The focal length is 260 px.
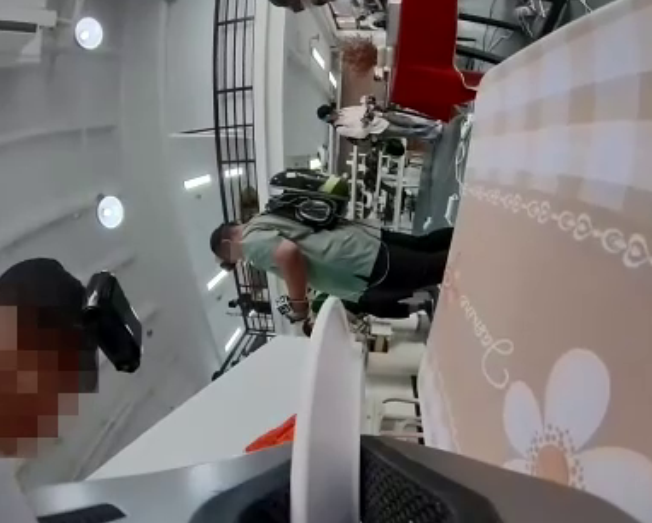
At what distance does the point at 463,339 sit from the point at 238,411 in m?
2.955

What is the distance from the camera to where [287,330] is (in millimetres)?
5985

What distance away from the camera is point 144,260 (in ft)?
18.892

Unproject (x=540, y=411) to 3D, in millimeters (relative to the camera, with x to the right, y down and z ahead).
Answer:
(170, 113, 141)

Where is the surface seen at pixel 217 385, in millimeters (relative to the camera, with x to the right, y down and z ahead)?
(-1405, 1505, 2916)

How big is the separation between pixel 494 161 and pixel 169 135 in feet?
21.499

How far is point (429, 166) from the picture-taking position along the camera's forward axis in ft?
12.155

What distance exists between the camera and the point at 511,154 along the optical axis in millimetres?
240

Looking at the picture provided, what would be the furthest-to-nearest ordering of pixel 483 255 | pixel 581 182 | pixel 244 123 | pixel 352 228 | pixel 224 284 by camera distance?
pixel 224 284 → pixel 244 123 → pixel 352 228 → pixel 483 255 → pixel 581 182

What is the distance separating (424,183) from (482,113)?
13.239 ft

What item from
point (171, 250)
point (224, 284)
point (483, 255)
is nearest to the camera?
point (483, 255)

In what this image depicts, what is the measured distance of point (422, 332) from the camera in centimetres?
300.2

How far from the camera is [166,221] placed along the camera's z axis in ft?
18.625

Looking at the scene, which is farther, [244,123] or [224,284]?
[224,284]

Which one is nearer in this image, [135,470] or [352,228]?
[352,228]

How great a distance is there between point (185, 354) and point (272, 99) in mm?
6780

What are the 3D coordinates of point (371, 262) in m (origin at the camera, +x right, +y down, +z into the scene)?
(0.199, 0.001, 1.134)

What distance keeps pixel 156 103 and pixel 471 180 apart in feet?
21.539

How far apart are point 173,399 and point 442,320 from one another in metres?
8.403

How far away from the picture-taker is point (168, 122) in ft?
16.193

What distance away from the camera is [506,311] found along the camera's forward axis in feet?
0.745

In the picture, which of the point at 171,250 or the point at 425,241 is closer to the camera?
the point at 425,241

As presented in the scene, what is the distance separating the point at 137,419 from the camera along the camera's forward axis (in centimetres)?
502.0
